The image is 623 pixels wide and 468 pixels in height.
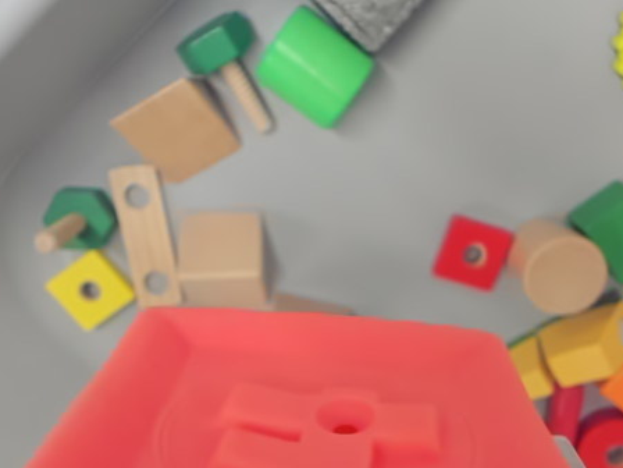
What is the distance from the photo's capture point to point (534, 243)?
1.202 feet

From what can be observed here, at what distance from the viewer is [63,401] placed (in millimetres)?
400

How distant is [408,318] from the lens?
413 mm

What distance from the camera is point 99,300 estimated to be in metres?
0.404

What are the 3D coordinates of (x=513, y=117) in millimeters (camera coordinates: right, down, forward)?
(110, -63, 383)

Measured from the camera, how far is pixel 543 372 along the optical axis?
0.378 metres

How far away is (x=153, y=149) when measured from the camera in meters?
0.371

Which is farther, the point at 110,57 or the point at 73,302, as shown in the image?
the point at 73,302

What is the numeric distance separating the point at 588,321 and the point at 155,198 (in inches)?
9.83

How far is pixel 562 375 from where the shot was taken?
373mm

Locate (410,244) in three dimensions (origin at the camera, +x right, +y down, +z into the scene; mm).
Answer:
(57, 6, 402)

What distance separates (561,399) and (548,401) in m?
0.013

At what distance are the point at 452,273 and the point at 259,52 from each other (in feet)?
0.526

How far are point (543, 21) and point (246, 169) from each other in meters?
0.175

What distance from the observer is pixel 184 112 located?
14.11 inches

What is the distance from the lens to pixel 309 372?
95mm

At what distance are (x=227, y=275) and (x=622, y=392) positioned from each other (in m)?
0.235

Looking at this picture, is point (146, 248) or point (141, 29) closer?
point (141, 29)

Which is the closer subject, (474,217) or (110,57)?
(110,57)

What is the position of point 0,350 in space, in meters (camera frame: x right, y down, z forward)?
(-0.165, 0.062, 0.382)

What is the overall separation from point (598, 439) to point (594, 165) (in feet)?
0.536
